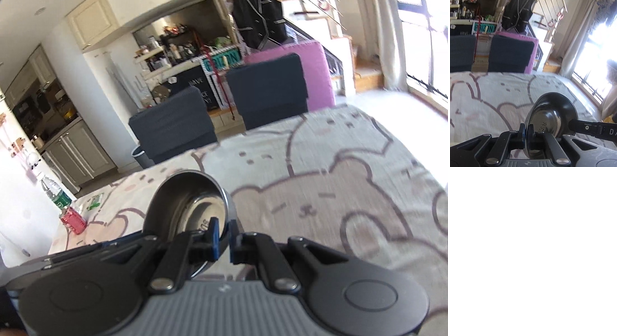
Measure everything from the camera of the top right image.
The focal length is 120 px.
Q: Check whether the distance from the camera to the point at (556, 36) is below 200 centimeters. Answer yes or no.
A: No
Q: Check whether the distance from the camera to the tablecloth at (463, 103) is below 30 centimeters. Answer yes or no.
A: No
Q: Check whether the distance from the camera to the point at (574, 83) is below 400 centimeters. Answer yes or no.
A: Yes
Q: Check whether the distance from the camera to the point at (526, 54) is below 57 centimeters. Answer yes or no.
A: No
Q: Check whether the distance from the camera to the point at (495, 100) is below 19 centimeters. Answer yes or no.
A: No
